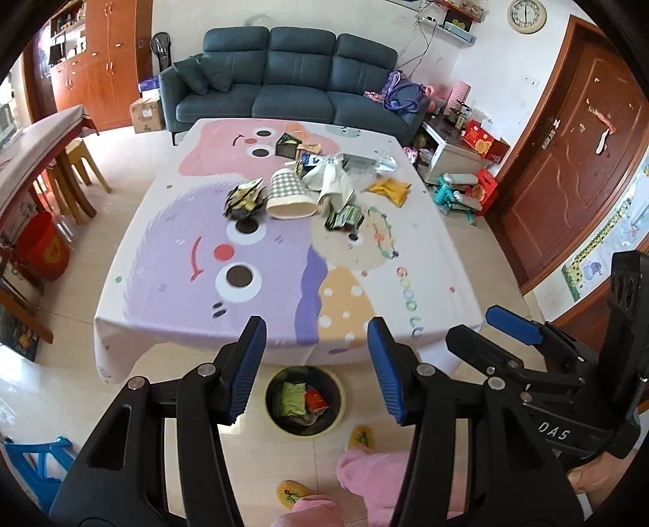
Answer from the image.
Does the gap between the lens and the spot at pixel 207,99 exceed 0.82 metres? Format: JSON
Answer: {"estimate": true}
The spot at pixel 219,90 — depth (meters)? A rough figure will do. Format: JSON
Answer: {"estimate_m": 1.5}
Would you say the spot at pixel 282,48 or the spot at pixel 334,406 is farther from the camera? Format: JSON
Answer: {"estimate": "spot at pixel 282,48"}
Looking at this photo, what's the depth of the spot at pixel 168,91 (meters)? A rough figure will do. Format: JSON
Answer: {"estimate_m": 1.3}
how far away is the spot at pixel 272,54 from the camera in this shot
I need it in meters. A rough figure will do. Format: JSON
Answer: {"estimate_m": 1.6}
